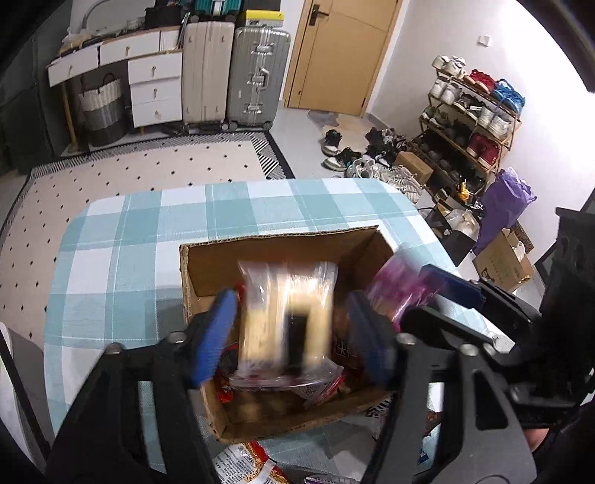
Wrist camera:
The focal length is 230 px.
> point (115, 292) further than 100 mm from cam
Yes.
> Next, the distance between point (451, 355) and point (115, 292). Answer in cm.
About 38.8 cm, straight-line.
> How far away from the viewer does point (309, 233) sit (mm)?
That's 249 mm.
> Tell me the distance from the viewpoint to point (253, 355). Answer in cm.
That's 14.4 cm.
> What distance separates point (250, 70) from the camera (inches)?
I'd estimate 57.1 in.
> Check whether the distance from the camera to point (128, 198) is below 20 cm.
No.
